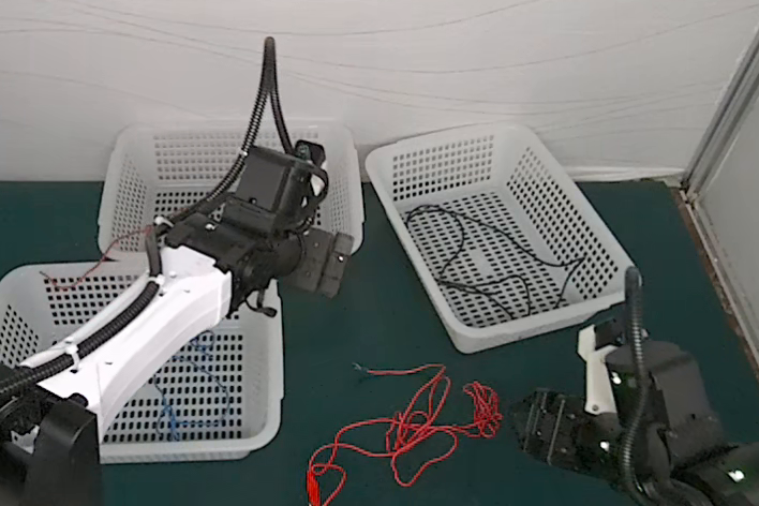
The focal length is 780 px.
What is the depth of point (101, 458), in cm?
50.7
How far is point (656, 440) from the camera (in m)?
0.60
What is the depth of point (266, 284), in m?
0.70
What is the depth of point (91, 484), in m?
0.51
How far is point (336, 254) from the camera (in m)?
0.83
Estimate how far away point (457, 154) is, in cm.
119.3
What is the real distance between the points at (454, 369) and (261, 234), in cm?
39.4
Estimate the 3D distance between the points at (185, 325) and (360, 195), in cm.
53.9
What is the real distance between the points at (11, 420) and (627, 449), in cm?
46.3
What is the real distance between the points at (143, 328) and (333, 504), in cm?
40.1
